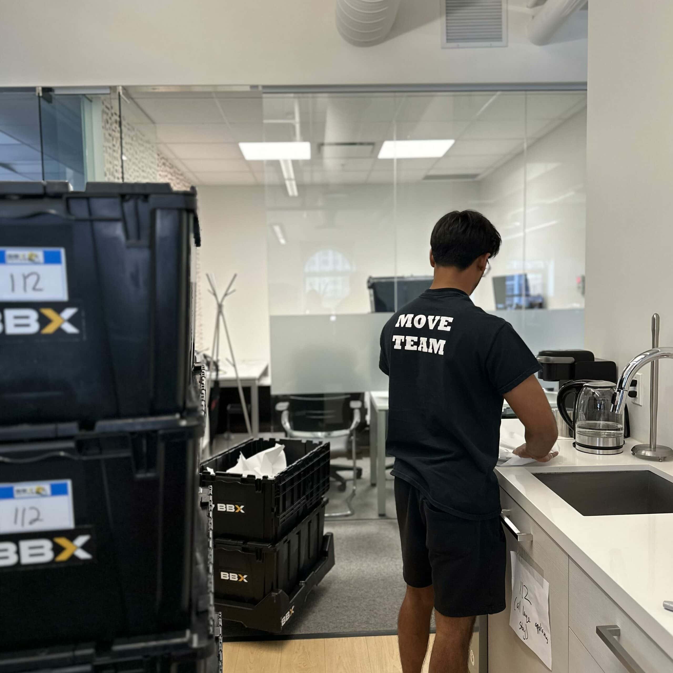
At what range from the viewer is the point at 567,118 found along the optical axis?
11.7 ft

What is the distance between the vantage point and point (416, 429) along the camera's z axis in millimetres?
1597

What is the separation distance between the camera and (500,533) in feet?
5.08

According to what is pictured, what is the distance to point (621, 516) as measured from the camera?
128 cm

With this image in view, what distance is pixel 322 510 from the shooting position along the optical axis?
107 inches

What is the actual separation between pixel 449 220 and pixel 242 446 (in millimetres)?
1671

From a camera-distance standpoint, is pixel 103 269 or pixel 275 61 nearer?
pixel 103 269

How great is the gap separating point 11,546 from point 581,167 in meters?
3.74

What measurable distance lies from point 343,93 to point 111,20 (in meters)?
1.37

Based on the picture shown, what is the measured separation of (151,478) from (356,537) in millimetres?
2750

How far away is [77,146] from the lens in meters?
3.43

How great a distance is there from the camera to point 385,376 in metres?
3.70

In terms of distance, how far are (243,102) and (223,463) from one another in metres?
2.69

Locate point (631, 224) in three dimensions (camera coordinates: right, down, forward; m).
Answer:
(1.05, -0.40, 1.95)

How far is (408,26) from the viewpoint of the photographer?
320 cm

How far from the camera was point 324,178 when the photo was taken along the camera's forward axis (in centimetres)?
351

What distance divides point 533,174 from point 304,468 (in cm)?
246

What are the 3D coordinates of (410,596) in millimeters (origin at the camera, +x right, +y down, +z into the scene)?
(240, 841, 1775)

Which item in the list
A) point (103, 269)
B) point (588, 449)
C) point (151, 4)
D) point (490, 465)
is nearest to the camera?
point (103, 269)

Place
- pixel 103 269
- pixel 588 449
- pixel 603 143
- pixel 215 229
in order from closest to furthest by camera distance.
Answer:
pixel 103 269, pixel 588 449, pixel 603 143, pixel 215 229

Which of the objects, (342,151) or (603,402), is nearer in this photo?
(603,402)

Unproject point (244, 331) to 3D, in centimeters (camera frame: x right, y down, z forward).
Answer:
(-123, -6, 732)

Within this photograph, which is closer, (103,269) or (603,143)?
(103,269)
